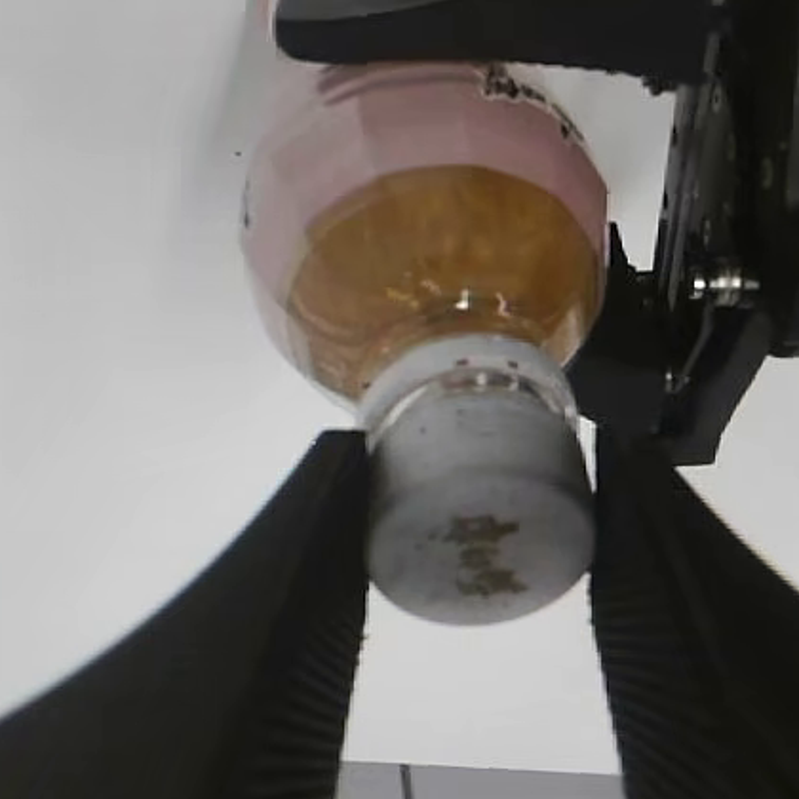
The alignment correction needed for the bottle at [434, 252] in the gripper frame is 0.6 cm to the left and 2.6 cm up.
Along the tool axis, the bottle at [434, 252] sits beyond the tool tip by 2.4 cm.
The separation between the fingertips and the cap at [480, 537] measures 1.4 cm.
